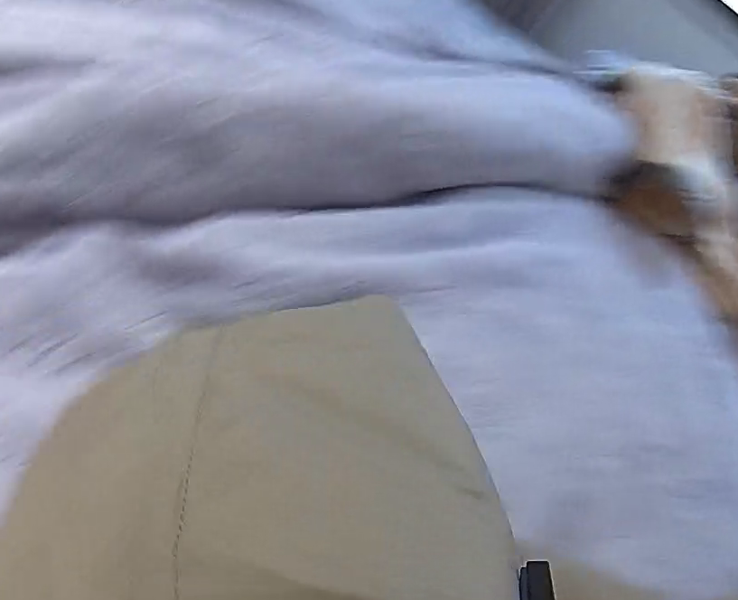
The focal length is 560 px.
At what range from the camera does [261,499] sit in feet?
0.310

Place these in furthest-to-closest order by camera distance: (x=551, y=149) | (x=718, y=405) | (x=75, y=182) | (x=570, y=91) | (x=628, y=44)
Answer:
1. (x=628, y=44)
2. (x=570, y=91)
3. (x=551, y=149)
4. (x=718, y=405)
5. (x=75, y=182)

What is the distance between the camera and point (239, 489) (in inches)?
3.79

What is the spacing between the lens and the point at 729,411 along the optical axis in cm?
43.6

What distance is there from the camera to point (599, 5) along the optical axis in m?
1.528

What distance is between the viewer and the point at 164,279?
0.304 meters

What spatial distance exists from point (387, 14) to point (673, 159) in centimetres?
41.6

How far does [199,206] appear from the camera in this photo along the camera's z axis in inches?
13.54

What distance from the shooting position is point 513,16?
1560 millimetres

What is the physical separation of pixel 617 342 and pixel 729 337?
0.761 ft

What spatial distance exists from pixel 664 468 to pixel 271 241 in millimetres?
309

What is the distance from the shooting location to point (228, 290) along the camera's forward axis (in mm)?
317

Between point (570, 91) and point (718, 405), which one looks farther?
point (570, 91)

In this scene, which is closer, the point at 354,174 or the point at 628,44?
the point at 354,174

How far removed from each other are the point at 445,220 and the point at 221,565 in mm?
375

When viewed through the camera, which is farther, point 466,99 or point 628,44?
point 628,44

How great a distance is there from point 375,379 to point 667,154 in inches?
26.55

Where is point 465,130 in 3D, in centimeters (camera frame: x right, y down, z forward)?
(7.3, -14.4, 45.0)

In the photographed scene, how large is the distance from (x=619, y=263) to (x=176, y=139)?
0.443 metres

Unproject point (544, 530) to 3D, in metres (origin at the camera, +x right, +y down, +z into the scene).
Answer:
(0.094, 0.125, 0.274)

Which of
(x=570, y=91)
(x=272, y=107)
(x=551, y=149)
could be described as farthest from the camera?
(x=570, y=91)

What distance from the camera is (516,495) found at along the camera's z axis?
0.285 metres

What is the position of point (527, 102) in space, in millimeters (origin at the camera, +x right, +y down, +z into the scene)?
(150, -212, 543)
